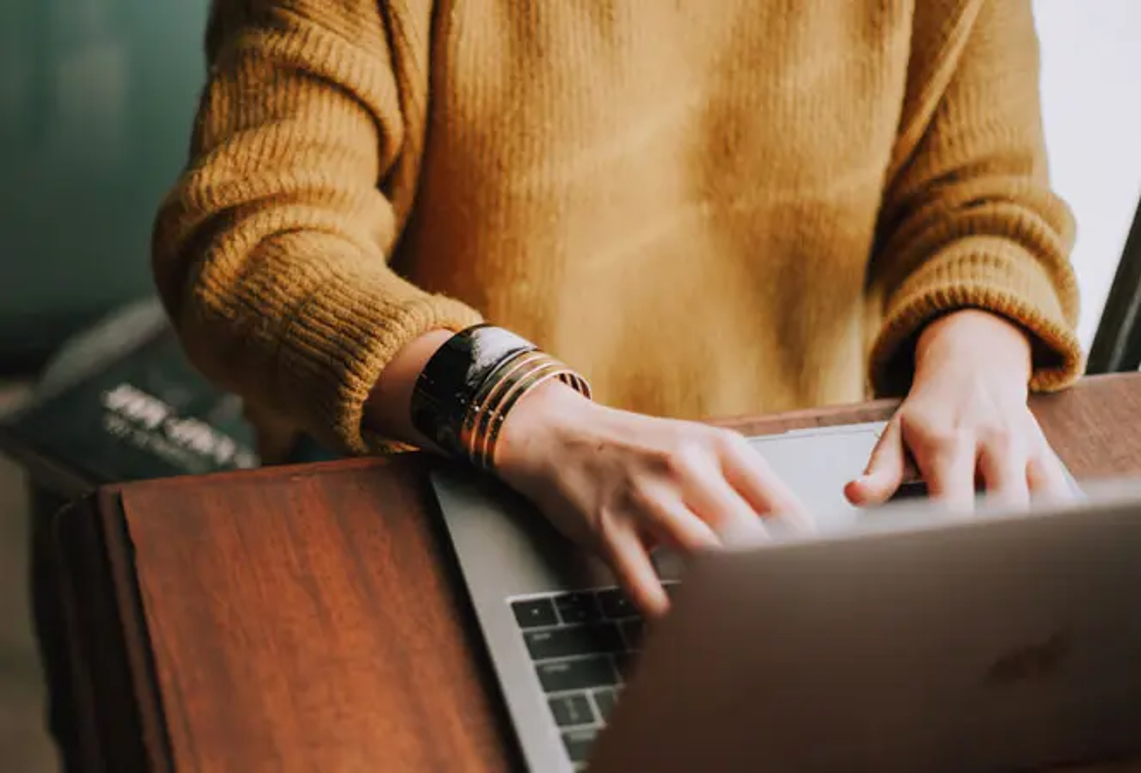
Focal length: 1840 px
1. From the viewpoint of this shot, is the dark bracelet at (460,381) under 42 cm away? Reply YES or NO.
NO
